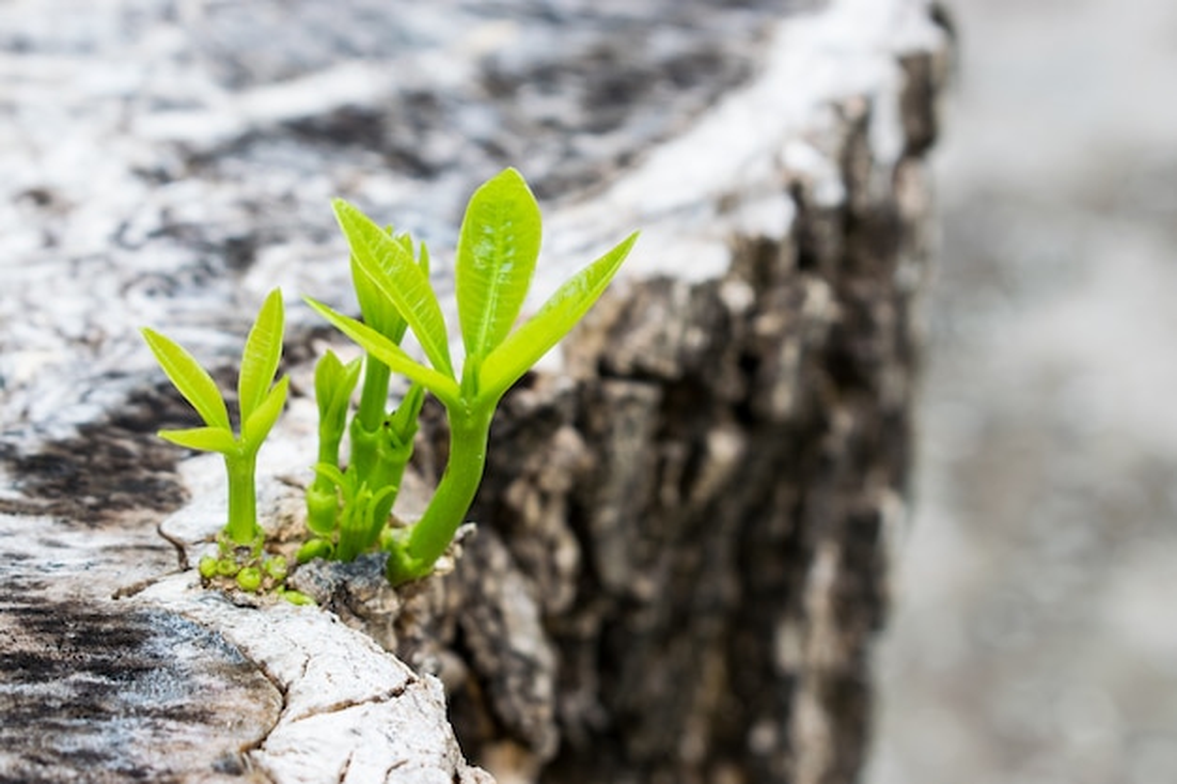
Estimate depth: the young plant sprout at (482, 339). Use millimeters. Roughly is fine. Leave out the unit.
276
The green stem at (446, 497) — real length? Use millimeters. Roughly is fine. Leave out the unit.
30
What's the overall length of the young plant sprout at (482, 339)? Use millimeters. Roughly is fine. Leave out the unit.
62
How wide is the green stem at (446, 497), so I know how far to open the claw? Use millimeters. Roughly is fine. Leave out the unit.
6
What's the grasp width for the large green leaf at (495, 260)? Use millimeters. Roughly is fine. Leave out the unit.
11
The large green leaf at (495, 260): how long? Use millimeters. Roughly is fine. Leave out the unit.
29
